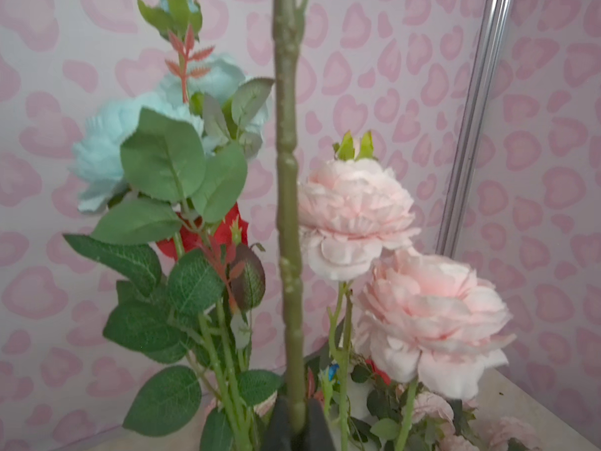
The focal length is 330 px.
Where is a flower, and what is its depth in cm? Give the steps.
Pixel: (355, 204)
Edges: (321, 166), (376, 258)
Size in pixels = √((376 − 321)² + (258 − 166)²) = 107 px
True size ≈ 5.3 cm
Distance from the camera = focal length × true size / size in pixels = 330 × 5.3 / 107 = 16.3 cm
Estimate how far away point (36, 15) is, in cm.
37.1
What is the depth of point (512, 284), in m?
0.70
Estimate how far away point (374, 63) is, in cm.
58.0
